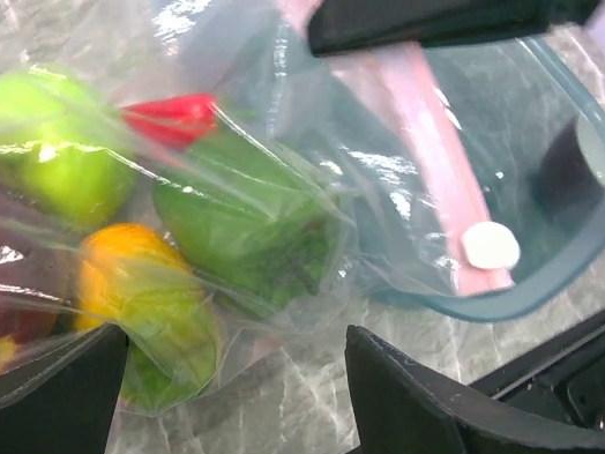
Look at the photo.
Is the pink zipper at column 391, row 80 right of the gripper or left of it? Right.
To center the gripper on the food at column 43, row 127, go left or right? Left.
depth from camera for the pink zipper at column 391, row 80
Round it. Approx. 0.16 m.
